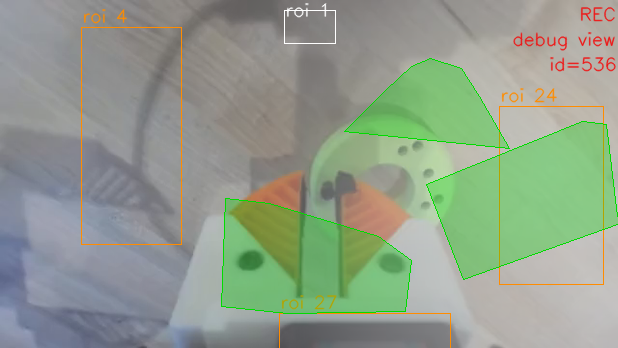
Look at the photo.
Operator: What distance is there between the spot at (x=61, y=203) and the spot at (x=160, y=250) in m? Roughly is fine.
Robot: Just about 0.07 m.
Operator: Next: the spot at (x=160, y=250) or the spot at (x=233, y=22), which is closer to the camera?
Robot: the spot at (x=233, y=22)
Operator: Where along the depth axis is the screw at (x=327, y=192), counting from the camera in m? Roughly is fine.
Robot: Somewhere near 0.20 m.
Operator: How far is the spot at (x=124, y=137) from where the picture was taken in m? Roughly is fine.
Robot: Maybe 0.22 m.
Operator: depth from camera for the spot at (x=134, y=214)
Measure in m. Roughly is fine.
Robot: 0.24 m from the camera.
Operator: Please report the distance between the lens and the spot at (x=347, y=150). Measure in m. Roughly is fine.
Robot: Its depth is about 0.21 m.
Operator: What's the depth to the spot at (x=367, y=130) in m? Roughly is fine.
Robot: Somewhere near 0.20 m.
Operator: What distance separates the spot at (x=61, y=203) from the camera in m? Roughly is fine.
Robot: 0.23 m from the camera.
